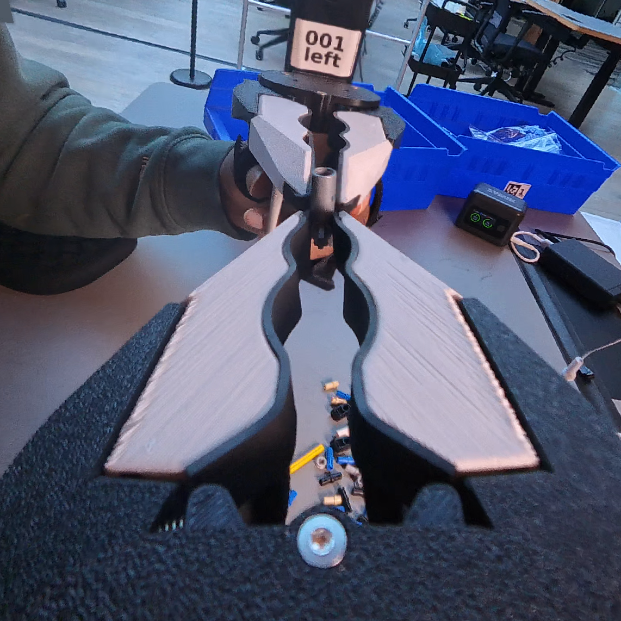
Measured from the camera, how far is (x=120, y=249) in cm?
41.8

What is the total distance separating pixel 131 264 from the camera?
424mm

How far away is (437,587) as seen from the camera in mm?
51

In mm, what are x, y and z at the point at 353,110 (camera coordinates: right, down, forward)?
(25, -112, 228)

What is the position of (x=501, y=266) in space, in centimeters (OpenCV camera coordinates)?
(24.9, -6.3, 55.2)

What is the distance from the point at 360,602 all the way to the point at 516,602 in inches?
0.66

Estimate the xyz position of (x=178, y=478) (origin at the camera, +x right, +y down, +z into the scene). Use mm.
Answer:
(-19, 23, 67)

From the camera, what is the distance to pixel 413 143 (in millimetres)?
622

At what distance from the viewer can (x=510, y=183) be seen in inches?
25.18

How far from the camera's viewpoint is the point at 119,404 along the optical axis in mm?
76

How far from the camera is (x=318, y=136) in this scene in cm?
23.2

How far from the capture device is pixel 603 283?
1.711 ft

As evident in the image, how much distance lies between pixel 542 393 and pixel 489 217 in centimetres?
54.4

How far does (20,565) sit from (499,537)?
0.189ft

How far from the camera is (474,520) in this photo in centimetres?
6.3
